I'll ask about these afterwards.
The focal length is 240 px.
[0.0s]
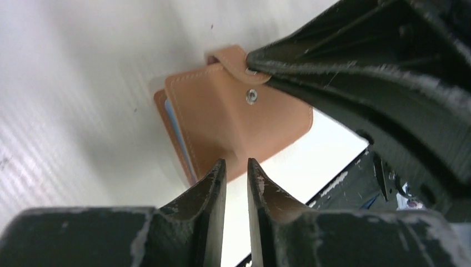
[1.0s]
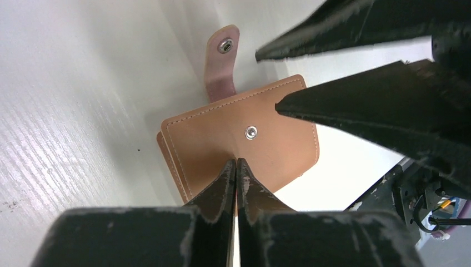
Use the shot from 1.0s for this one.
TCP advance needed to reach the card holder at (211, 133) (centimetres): 1.1
